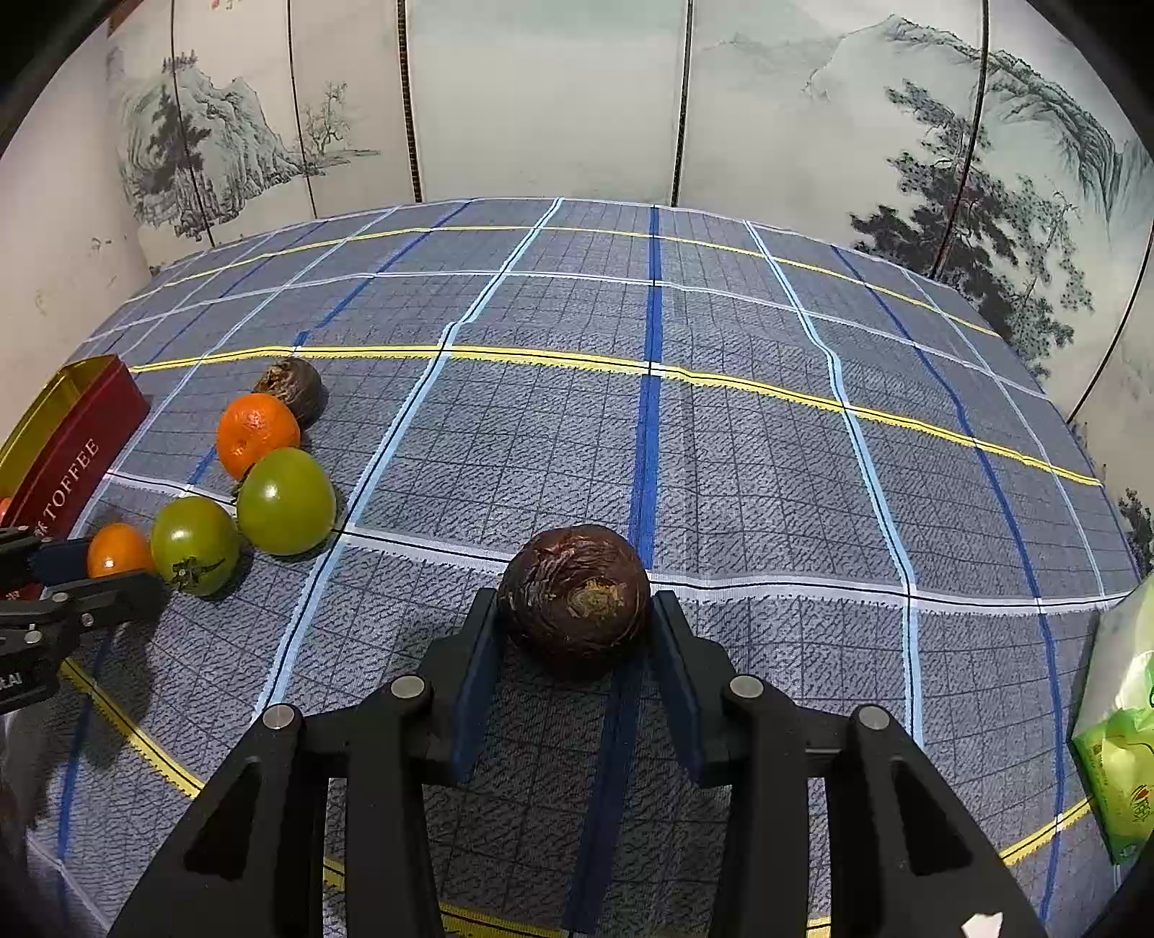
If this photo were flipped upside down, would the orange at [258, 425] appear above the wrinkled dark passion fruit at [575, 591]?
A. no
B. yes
A
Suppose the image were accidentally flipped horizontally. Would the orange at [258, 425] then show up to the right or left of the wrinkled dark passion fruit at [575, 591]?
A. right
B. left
A
